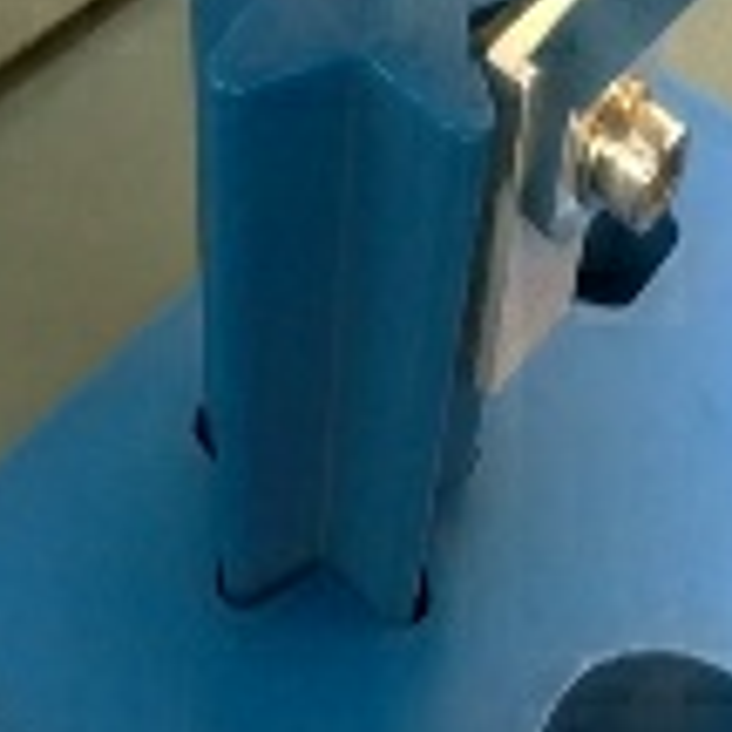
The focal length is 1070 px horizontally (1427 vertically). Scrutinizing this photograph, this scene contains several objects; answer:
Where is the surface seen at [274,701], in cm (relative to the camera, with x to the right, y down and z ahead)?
(-1.3, 3.6, 14.8)

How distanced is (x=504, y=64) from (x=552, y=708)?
7.2cm

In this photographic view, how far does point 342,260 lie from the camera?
0.126 m

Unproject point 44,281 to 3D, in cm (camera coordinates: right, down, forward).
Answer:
(-8.1, -1.6, 26.5)

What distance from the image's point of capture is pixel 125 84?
312 mm

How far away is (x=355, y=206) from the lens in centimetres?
12.1

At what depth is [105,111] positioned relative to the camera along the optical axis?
1.000ft

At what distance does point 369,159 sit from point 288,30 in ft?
0.044

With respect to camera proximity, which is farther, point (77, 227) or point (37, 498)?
point (77, 227)

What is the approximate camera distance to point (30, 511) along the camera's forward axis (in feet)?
0.537

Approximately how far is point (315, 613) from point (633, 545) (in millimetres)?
51

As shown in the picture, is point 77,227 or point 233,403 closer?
point 233,403

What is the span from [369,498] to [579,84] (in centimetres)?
5.0

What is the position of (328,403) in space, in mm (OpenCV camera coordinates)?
(-5, 4, 138)

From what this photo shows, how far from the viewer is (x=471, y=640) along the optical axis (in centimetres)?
15.5

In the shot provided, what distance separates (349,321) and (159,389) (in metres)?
0.060

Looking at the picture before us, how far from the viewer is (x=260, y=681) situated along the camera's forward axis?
150 millimetres

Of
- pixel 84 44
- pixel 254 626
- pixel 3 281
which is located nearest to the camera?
pixel 254 626

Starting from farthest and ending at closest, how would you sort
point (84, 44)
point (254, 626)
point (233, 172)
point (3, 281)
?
point (84, 44)
point (3, 281)
point (254, 626)
point (233, 172)

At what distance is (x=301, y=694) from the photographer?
0.149 m

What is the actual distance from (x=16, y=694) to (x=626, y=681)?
0.292 feet

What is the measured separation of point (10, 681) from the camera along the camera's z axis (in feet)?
0.483

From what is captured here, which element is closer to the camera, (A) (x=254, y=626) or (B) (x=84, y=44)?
(A) (x=254, y=626)
